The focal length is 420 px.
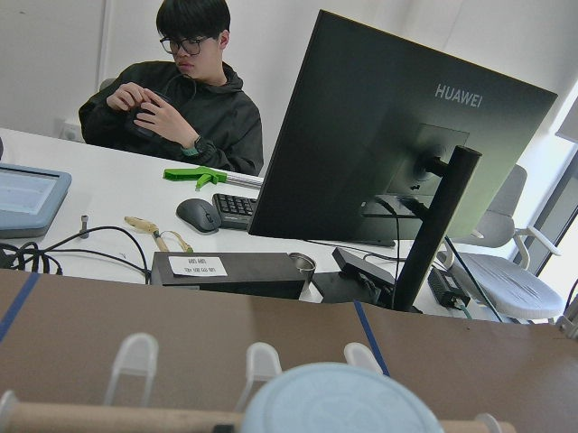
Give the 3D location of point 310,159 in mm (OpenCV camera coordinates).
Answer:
(28, -77, 576)

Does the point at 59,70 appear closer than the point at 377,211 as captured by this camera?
No

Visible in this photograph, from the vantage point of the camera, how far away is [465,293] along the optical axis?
845mm

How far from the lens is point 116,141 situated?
124.2 centimetres

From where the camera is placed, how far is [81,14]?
1972 millimetres

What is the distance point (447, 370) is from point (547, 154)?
194.5cm

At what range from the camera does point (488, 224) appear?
6.367 ft

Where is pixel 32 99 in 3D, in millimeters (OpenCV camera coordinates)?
(-1294, -582, 2095)

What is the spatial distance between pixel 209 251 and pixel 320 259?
0.767 feet

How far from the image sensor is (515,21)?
1704 millimetres

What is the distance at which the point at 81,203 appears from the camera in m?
0.814

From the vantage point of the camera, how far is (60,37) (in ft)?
6.542

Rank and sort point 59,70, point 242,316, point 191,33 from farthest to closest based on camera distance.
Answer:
point 59,70 → point 191,33 → point 242,316

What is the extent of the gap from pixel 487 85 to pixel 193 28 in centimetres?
82.2

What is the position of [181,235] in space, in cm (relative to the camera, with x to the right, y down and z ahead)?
(-20.9, 4.0, 80.8)

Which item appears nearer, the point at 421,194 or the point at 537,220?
the point at 421,194

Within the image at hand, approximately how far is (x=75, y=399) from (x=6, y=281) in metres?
0.175

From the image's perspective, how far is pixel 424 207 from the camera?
720mm

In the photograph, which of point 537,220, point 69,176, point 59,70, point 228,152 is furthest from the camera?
point 537,220

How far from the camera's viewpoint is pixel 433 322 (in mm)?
601

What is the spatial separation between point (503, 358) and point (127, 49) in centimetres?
212.9

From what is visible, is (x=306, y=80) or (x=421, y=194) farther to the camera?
(x=421, y=194)

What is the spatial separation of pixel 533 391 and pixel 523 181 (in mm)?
1676
